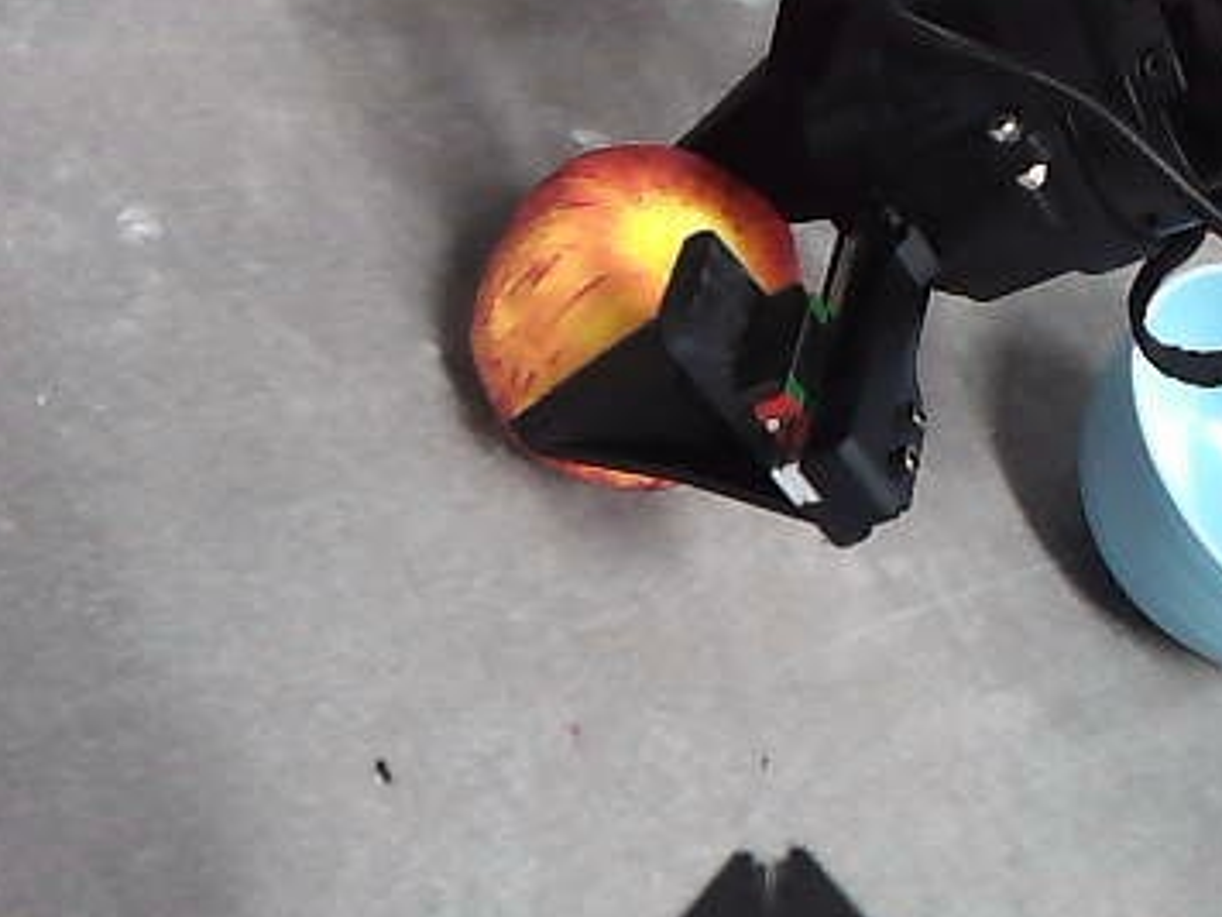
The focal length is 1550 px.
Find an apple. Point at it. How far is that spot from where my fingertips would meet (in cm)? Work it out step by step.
Where the fingertips would meet: pixel (787, 891), depth ~ 12.3 cm
Apple: pixel (578, 276), depth ~ 32.5 cm
Ahead = object depth - fingertip depth = 32.5 - 12.3 = 20.2 cm
Right of the fingertips ~ -4.2 cm
Down from the fingertips ~ -8.0 cm
Straight-line distance = sqrt(ahead**2 + right**2 + down**2) = sqrt(20.2**2 + (-4.2)**2 + (-8.0)**2) = 22.1 cm
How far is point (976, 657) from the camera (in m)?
0.41
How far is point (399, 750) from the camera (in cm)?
32.4
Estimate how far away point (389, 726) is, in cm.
32.5
